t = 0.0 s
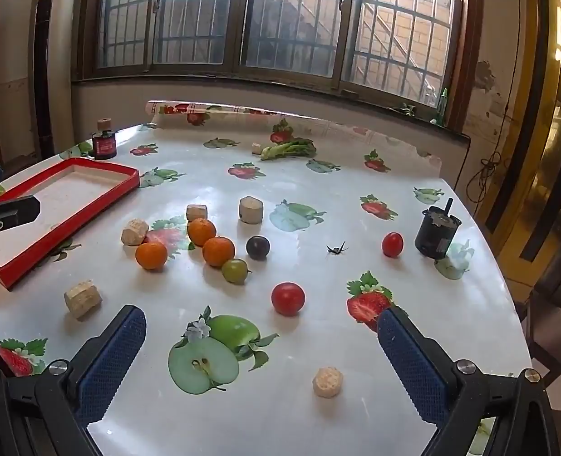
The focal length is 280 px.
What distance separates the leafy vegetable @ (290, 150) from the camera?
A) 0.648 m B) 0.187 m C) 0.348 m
A) 0.648 m
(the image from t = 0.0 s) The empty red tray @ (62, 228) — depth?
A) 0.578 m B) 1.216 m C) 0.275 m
C) 0.275 m
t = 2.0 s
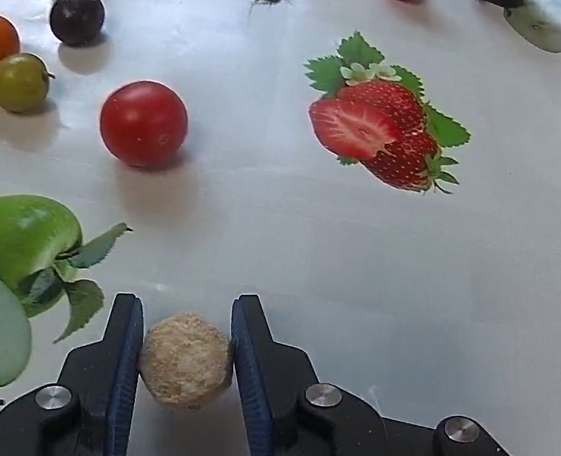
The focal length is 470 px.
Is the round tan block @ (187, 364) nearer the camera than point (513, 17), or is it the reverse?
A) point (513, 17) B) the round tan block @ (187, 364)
B) the round tan block @ (187, 364)
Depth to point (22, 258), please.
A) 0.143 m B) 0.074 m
A) 0.143 m
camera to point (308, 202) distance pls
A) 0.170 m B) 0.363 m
A) 0.170 m
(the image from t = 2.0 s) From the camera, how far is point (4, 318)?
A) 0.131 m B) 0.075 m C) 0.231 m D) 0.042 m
A) 0.131 m
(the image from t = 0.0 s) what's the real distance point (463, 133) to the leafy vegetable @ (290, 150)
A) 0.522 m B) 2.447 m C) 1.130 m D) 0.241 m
C) 1.130 m
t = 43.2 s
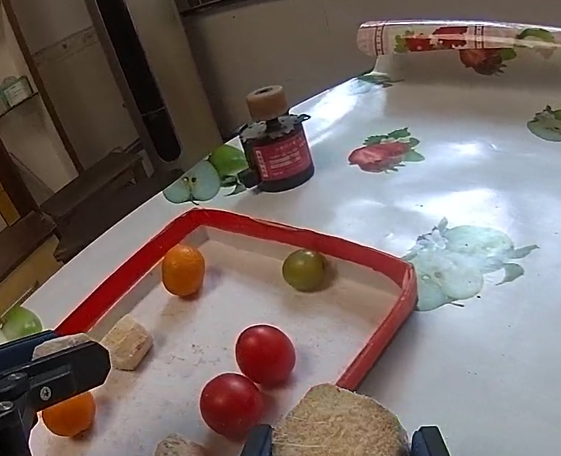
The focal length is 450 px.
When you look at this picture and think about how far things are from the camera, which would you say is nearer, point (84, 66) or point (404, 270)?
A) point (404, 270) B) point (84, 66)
A) point (404, 270)
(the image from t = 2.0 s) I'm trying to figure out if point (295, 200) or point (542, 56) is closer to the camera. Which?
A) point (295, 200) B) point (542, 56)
A) point (295, 200)
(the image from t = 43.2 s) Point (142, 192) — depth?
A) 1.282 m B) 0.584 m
A) 1.282 m
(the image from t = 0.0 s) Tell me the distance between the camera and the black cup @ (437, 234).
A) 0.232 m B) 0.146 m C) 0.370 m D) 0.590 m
C) 0.370 m
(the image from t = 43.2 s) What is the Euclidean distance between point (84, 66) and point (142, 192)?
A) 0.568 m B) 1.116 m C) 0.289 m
B) 1.116 m
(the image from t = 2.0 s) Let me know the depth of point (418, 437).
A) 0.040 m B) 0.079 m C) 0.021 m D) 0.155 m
B) 0.079 m
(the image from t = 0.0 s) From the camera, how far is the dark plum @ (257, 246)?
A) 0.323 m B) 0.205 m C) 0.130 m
A) 0.323 m
